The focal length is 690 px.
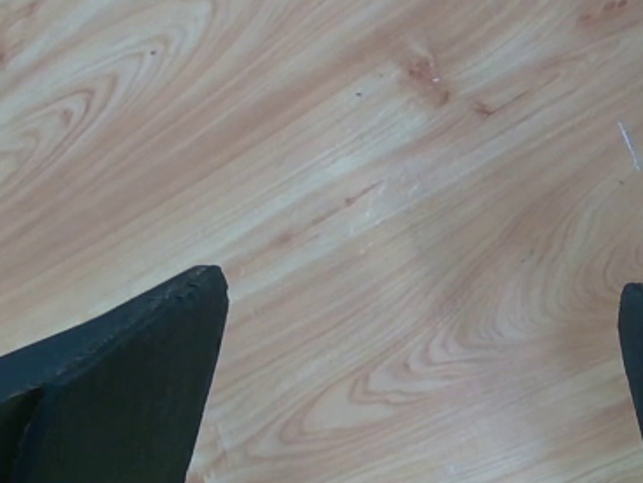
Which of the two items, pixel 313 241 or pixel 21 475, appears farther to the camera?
pixel 313 241

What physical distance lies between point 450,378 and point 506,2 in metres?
0.17

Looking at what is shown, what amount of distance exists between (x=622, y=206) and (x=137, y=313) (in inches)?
8.88

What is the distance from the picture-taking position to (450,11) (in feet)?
1.01

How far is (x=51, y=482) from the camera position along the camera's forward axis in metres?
0.09

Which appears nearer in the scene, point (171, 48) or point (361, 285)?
point (361, 285)

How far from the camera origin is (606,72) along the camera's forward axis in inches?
11.03

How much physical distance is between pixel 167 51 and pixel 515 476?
270 mm

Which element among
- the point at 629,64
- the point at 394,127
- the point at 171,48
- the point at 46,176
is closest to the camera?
the point at 629,64

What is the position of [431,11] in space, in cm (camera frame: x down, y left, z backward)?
(-10.7, -5.1, -31.1)

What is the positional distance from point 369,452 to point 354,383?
0.106 feet

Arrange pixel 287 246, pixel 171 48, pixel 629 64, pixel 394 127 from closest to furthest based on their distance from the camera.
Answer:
pixel 629 64
pixel 394 127
pixel 287 246
pixel 171 48

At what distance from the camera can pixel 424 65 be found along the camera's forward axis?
31.2 cm

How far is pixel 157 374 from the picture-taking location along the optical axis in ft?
0.39

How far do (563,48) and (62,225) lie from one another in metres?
0.28

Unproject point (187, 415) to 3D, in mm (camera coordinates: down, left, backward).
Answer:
(32, 25, -135)

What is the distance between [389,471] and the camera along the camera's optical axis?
0.32 metres

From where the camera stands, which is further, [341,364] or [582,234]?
[341,364]

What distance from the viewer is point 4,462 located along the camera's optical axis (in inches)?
3.16

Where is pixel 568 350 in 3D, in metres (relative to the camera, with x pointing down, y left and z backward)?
(0.048, -0.107, -0.289)

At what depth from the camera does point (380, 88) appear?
0.32 metres

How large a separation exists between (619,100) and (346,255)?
142 mm

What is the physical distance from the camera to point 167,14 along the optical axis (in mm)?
367
